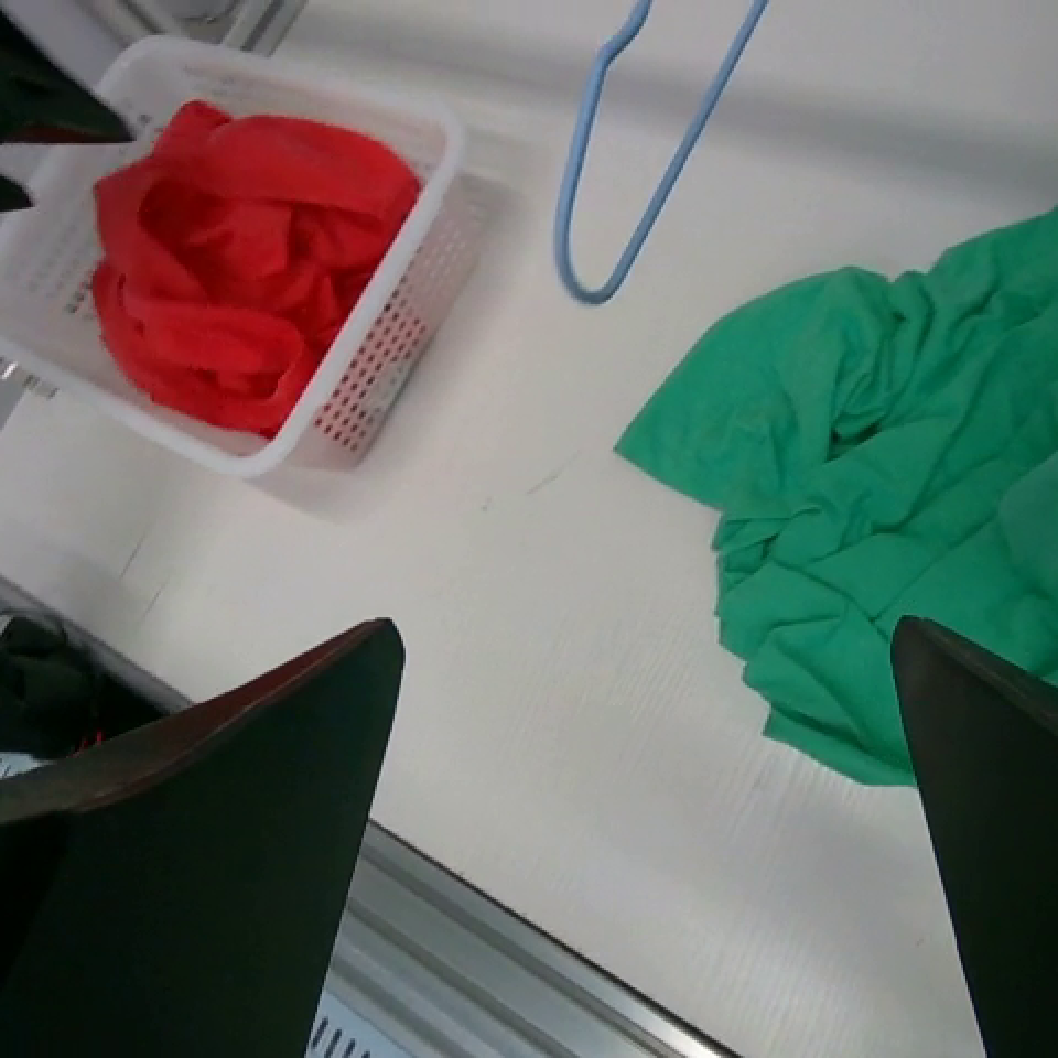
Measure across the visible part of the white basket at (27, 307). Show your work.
Actual size ~ 25.8 cm
Opposite edges: (132, 425), (330, 86)
Apparent size = sqrt((330 - 132)**2 + (425 - 86)**2) = 393 px
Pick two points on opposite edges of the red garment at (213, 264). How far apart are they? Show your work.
Actual size ~ 21.1 cm
Opposite edges: (141, 387), (299, 120)
Apparent size = sqrt((299 - 141)**2 + (387 - 120)**2) = 310 px
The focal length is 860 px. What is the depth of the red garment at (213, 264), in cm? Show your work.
Distance from the camera = focal length * actual size / apparent size = 860 * 21.1 / 310 = 58.5 cm
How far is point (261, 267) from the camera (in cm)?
55.7
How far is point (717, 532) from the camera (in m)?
0.488
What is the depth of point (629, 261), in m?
0.583
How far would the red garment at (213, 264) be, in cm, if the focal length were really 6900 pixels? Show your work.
Distance from the camera = focal length * actual size / apparent size = 6900 * 21.1 / 310 = 469.6 cm
